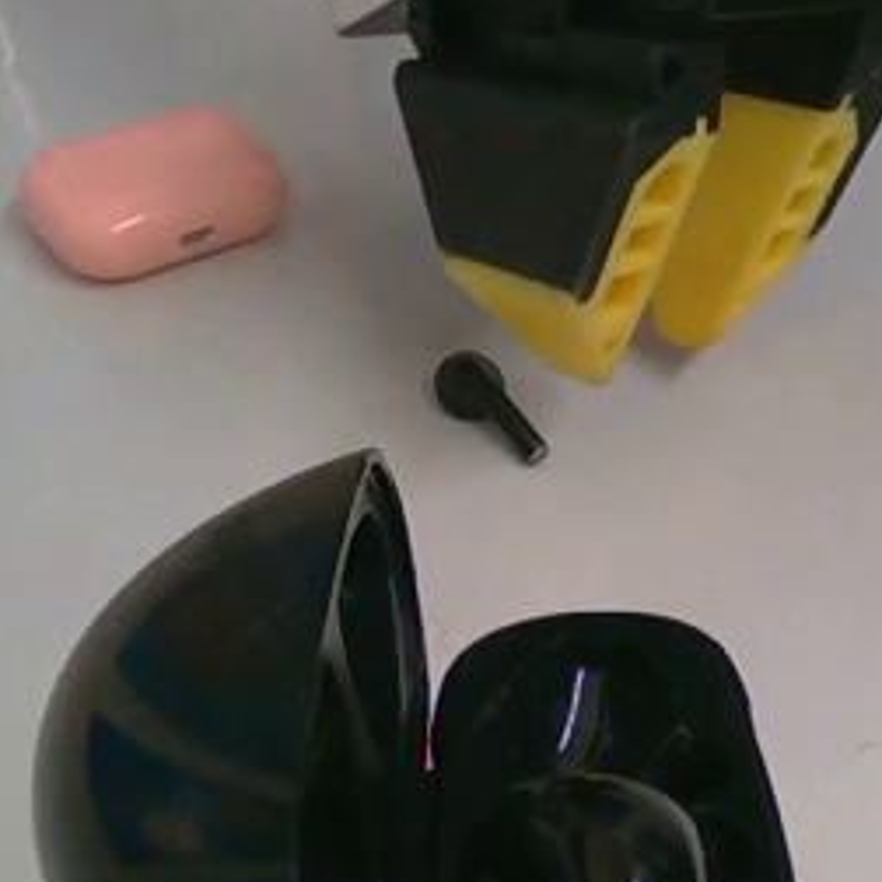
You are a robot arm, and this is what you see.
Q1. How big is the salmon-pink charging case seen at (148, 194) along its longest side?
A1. ~6.0 centimeters

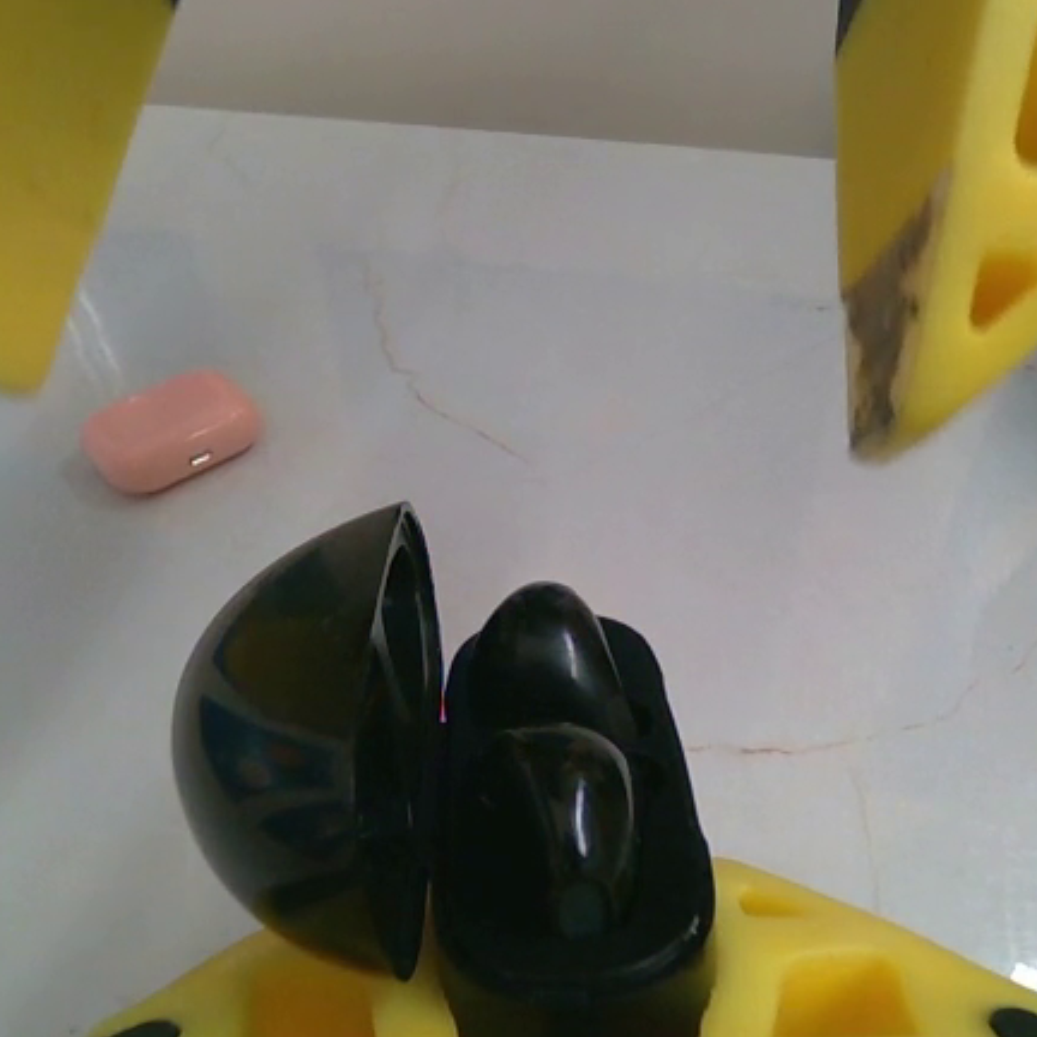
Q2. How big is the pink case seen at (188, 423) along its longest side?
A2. ~5.9 centimeters

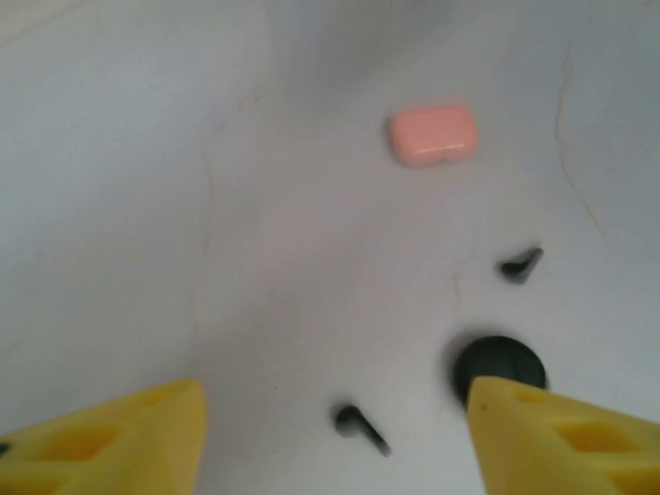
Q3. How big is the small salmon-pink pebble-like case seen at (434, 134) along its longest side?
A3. ~5.9 centimeters

